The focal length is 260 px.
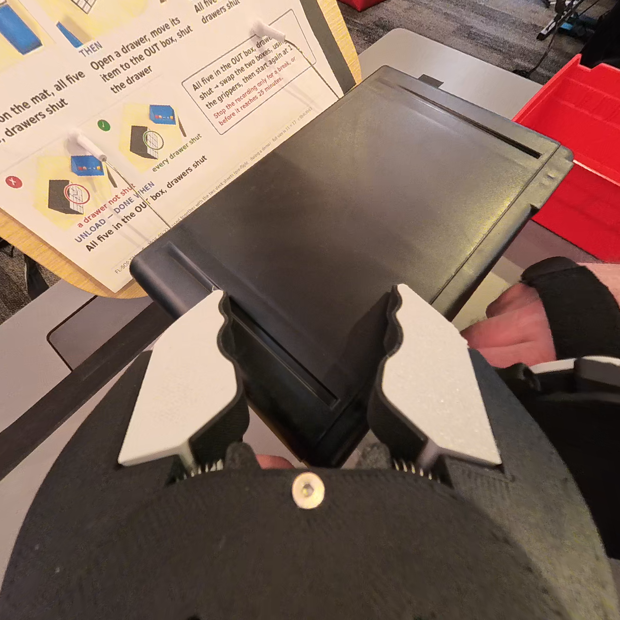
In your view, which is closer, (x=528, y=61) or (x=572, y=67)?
(x=572, y=67)

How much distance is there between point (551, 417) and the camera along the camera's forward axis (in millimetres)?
94

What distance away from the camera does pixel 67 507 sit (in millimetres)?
50

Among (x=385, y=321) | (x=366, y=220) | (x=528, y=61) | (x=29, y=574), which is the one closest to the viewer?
(x=29, y=574)

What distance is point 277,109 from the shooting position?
232 millimetres

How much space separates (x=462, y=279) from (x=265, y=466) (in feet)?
0.622

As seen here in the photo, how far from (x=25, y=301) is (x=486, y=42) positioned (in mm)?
3110

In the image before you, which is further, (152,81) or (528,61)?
(528,61)

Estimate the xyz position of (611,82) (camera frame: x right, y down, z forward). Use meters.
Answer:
(0.450, -0.339, 0.388)

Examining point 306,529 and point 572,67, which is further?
point 572,67

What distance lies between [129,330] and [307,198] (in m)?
0.333

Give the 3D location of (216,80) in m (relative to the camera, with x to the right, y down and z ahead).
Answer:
(-0.074, -0.180, 0.205)

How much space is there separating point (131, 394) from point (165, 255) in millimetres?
106

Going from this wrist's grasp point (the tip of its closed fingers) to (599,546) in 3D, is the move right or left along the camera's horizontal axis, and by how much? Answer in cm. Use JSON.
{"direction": "right", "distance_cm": 5.0}

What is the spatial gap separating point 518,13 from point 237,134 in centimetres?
307.5

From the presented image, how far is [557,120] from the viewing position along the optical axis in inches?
17.62

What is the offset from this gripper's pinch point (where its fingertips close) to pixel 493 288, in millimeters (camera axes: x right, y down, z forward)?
(264, -21, 233)

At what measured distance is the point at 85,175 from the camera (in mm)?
172

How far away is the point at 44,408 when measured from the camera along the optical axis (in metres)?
0.327

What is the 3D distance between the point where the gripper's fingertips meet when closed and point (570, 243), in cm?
48.3

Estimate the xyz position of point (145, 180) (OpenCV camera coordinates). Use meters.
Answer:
(-0.120, -0.094, 0.190)

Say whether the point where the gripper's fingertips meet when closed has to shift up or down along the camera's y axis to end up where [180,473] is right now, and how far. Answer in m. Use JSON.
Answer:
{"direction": "down", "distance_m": 0.048}

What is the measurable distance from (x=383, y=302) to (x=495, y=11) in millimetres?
3107

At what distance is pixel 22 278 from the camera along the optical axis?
46.64 inches

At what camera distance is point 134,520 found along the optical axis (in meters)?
0.045

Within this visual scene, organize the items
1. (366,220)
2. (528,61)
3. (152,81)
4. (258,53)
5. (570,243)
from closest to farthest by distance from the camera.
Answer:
(366,220)
(152,81)
(258,53)
(570,243)
(528,61)

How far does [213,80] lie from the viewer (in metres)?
0.204
